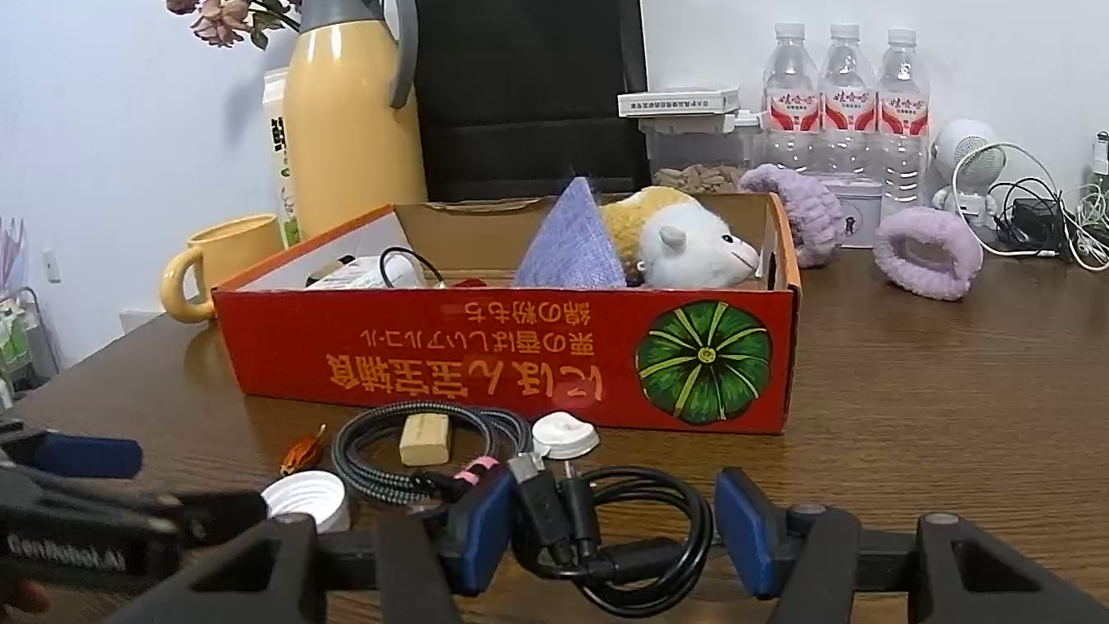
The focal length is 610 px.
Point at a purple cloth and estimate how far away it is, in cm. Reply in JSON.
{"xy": [814, 211], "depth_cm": 46.8}
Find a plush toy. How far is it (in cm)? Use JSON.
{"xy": [668, 241], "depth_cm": 30.4}
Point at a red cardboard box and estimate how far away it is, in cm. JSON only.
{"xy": [632, 356], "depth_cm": 26.3}
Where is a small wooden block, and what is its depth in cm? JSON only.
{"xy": [422, 444], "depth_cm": 25.8}
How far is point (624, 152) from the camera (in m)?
0.584
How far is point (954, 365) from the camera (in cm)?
31.7
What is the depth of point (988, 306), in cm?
39.7
